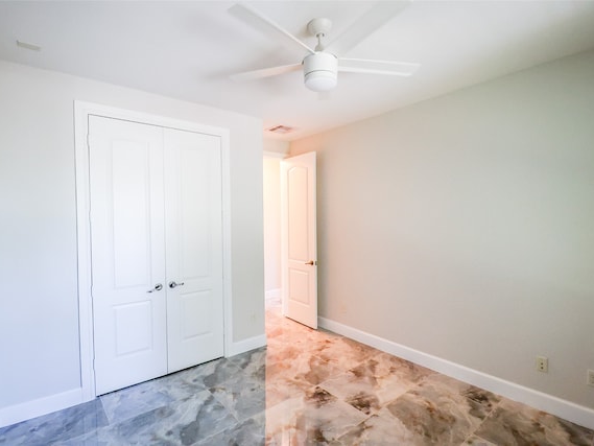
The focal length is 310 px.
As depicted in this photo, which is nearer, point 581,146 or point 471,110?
point 581,146

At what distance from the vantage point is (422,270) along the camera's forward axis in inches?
122

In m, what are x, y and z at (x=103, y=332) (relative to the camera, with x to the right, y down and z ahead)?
(-1.63, 0.92, 2.58)

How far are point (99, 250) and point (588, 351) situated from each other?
3.78 meters

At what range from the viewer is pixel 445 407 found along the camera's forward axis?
7.90ft

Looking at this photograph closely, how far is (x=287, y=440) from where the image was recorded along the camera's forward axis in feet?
6.75

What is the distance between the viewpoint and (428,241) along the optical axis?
305 cm

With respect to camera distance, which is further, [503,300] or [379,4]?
[503,300]

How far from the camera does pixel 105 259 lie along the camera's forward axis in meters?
2.58

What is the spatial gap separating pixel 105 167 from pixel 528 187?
3.44 metres

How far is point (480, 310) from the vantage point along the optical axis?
270 centimetres

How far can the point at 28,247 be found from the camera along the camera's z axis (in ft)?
7.42

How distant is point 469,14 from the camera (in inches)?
68.2

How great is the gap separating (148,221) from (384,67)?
231 cm

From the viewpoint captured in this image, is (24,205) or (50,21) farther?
(24,205)

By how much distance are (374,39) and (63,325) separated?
308 cm

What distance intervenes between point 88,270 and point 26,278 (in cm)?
38

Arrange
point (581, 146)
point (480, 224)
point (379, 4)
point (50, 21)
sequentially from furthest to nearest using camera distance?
1. point (480, 224)
2. point (581, 146)
3. point (50, 21)
4. point (379, 4)

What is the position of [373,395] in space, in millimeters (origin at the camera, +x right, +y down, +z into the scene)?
(638, 1445, 2577)

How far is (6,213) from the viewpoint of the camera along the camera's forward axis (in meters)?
2.18

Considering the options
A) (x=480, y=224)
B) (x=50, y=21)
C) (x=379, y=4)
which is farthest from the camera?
(x=480, y=224)

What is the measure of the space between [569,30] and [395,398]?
2.85 m

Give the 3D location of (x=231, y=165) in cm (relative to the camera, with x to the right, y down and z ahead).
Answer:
(-71, -62, 332)
